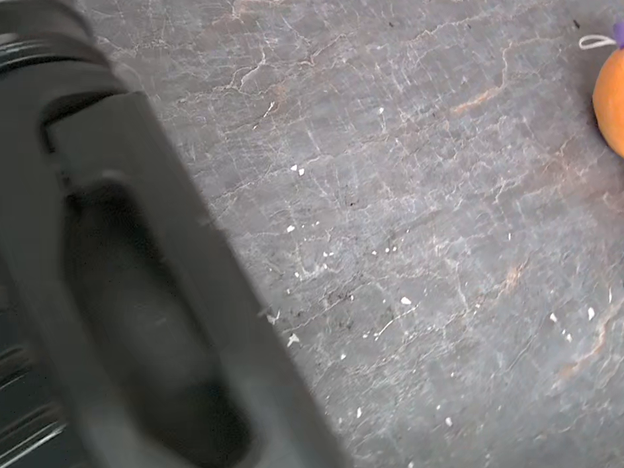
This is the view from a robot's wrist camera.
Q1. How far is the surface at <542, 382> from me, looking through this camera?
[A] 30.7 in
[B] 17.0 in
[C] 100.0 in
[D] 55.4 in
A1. [B]

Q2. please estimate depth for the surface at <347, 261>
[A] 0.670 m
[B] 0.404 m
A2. [B]

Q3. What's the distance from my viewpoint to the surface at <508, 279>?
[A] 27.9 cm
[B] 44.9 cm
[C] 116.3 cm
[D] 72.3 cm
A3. [B]

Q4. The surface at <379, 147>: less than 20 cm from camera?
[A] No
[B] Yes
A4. [A]

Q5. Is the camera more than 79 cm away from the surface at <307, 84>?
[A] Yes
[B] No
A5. [B]

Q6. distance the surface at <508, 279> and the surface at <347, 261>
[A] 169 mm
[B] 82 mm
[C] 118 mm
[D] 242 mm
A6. [A]

